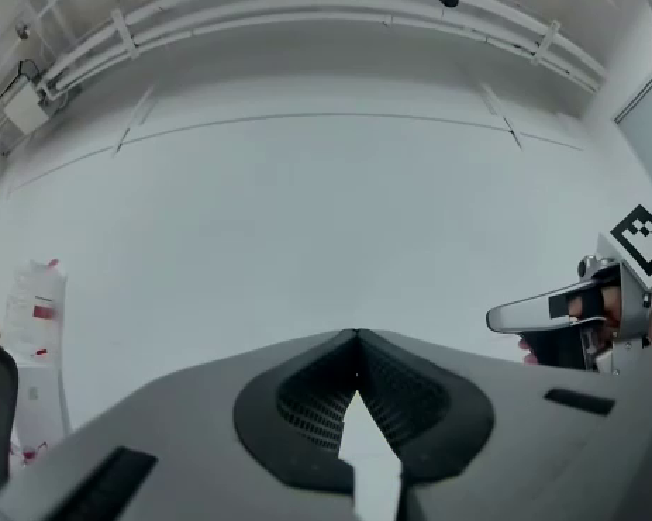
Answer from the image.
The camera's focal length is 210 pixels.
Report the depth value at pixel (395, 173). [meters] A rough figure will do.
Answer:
Around 0.77 meters.
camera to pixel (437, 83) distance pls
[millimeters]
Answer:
Around 952 millimeters.
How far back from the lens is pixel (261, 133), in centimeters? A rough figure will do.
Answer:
Around 86 centimeters.
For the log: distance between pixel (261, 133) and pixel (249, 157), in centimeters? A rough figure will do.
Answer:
Around 15 centimeters.
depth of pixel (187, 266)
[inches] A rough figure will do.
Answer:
Around 28 inches.
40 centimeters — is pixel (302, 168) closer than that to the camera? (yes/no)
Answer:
No.
